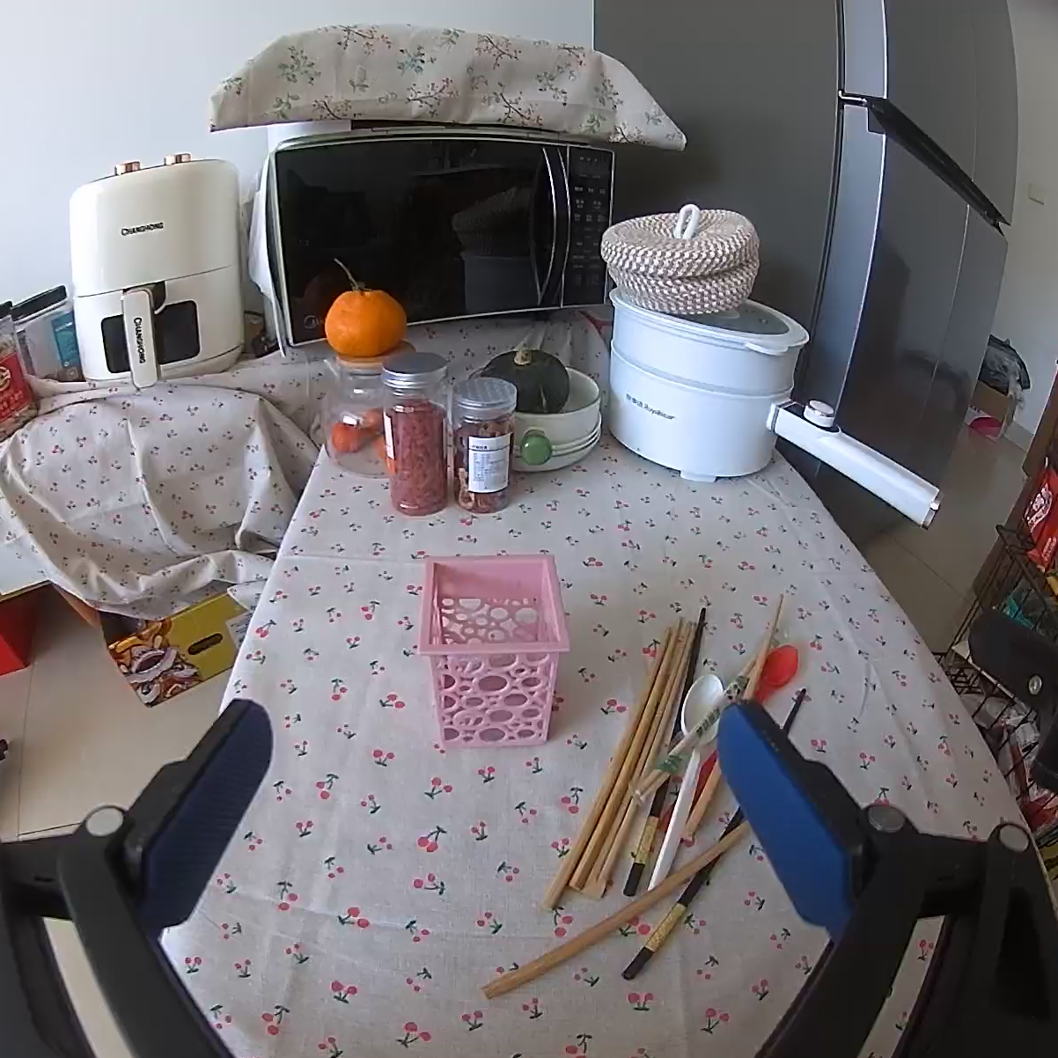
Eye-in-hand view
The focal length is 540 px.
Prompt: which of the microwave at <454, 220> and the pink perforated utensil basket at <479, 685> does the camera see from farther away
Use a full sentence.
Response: When the microwave at <454, 220> and the pink perforated utensil basket at <479, 685> are compared by camera distance, the farther is the microwave.

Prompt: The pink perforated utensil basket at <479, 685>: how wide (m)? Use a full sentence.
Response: The width of the pink perforated utensil basket at <479, 685> is 0.074 m.

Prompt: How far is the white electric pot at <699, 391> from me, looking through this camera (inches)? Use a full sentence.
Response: Along the camera's viewing axis, the white electric pot at <699, 391> is 19.9 in out.

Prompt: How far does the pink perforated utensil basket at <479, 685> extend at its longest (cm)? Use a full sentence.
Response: The maximum extent of the pink perforated utensil basket at <479, 685> is roughly 11.8 cm.

